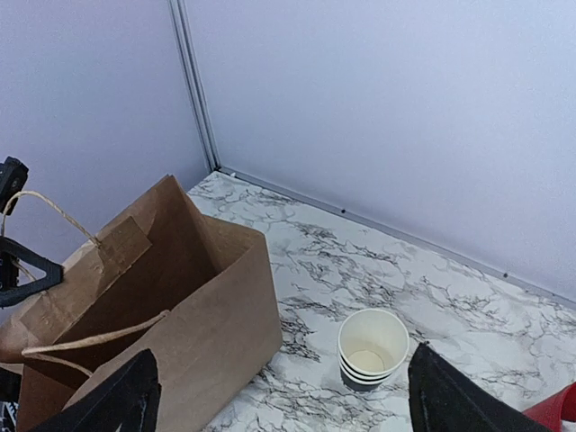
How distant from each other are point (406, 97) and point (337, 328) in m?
0.416

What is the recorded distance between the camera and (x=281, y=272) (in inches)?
24.06

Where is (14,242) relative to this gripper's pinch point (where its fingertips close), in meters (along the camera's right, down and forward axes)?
(-0.243, -0.025, 0.116)

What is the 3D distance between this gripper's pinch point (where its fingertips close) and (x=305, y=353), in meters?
0.424

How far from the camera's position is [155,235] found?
283 mm

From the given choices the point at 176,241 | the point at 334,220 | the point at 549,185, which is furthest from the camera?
the point at 334,220

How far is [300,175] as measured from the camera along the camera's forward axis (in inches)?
30.10

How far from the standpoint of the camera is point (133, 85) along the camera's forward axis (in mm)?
646

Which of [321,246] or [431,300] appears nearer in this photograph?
[431,300]

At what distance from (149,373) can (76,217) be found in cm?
71.3

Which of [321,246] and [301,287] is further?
[321,246]

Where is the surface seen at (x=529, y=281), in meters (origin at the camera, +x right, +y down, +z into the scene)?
(0.536, 0.146, 0.510)

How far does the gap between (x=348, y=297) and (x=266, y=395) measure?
0.230 meters

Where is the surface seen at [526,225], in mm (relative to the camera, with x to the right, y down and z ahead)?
(461, 23, 459)

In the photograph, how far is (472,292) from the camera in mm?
513

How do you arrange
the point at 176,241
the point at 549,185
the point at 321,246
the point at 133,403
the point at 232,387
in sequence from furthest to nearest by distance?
1. the point at 321,246
2. the point at 549,185
3. the point at 232,387
4. the point at 176,241
5. the point at 133,403

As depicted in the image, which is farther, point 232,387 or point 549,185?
point 549,185

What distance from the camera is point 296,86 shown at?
1.994ft

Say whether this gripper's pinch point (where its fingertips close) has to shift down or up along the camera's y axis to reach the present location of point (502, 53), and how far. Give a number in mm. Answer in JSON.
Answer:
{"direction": "up", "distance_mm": 286}

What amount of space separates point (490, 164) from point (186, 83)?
74.8cm

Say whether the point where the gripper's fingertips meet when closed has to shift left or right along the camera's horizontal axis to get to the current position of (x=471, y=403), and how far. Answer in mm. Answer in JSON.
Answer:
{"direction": "right", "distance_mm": 46}

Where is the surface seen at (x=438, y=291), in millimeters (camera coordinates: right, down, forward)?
(302, 149, 530)

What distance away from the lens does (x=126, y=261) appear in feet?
0.881

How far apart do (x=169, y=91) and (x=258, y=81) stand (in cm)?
25.6

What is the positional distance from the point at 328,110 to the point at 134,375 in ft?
1.962

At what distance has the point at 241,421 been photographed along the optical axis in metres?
0.397

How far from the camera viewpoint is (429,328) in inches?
18.81
